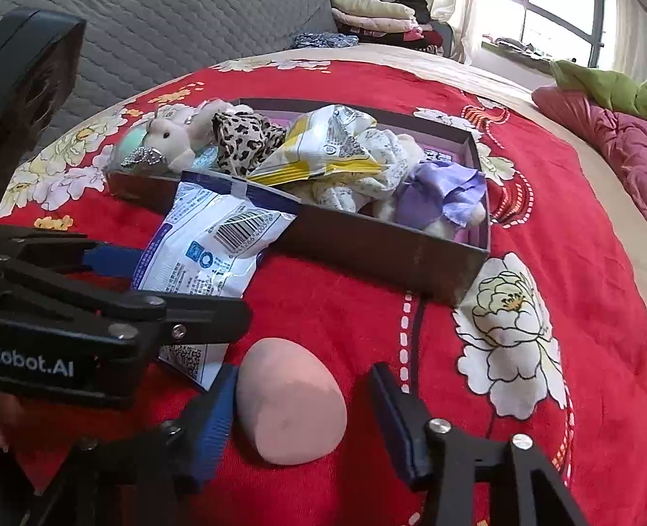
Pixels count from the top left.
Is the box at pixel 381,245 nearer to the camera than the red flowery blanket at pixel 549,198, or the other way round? box
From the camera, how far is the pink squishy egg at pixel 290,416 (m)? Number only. 0.090
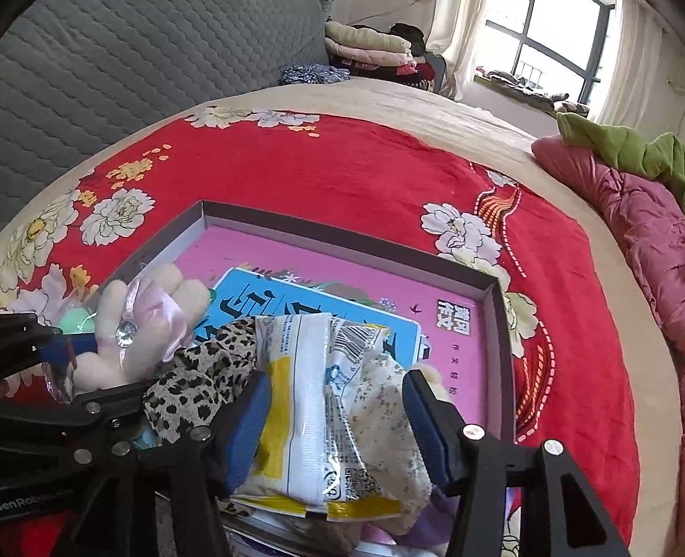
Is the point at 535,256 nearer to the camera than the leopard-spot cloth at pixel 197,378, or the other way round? leopard-spot cloth at pixel 197,378
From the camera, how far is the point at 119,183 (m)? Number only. 0.314
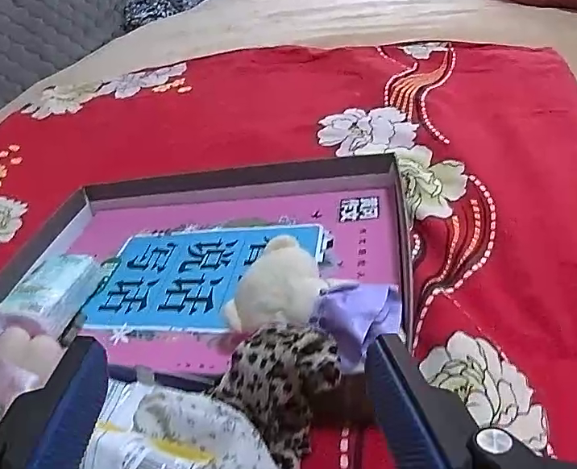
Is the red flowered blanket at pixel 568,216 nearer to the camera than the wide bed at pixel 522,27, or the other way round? red flowered blanket
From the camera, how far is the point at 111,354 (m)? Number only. 0.304
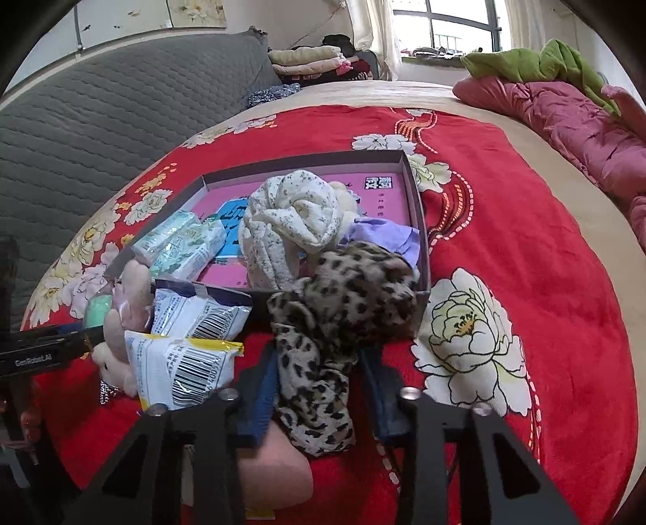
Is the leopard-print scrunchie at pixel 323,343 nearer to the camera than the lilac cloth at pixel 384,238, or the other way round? leopard-print scrunchie
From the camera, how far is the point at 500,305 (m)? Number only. 0.138
